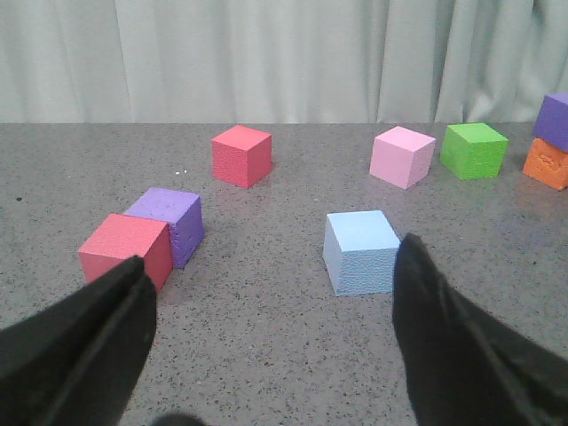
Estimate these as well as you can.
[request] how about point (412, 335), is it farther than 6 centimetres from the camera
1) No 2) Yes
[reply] 2
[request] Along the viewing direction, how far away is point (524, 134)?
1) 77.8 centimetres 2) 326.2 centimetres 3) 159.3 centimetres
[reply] 1
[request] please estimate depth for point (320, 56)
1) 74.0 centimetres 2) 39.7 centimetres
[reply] 1
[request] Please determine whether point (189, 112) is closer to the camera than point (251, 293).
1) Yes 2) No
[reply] 2
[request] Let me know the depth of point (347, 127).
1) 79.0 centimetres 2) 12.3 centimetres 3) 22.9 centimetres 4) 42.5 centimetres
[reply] 1
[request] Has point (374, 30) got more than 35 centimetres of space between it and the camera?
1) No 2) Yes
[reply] 2
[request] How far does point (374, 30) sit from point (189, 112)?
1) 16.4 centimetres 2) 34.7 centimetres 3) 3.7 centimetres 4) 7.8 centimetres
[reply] 2
